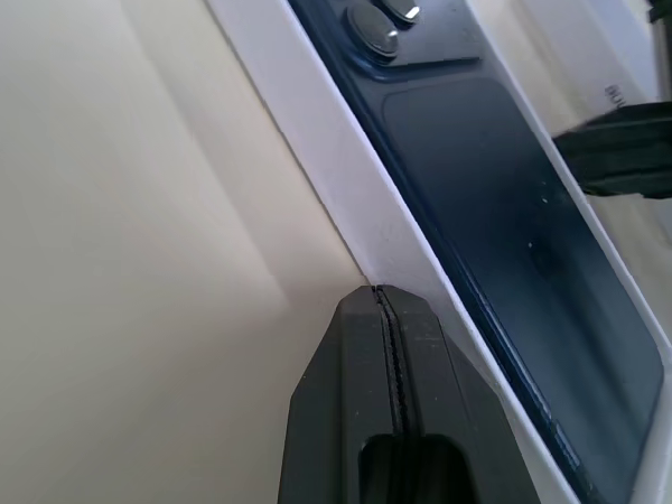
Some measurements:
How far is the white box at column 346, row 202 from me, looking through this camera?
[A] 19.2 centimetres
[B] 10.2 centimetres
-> B
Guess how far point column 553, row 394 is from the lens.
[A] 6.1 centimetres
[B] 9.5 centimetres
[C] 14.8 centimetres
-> B
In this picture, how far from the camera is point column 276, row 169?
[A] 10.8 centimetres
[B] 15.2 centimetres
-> A
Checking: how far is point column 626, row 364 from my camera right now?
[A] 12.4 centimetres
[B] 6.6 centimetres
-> A
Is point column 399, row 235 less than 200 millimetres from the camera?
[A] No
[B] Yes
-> B
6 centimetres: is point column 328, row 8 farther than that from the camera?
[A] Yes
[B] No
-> A
